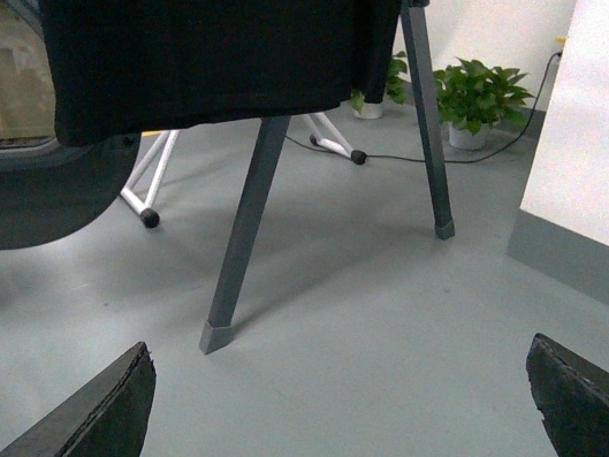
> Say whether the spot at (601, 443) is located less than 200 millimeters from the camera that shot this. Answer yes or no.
yes
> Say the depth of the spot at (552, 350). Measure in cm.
I'd estimate 9.3 centimeters.
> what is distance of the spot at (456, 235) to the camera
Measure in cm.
127.4 centimeters or so.
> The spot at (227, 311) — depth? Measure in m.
Roughly 0.815 meters from the viewpoint.
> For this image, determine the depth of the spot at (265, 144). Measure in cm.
That's 67.6 centimeters.
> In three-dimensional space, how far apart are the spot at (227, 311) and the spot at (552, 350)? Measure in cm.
I'd say 75.7 centimeters.
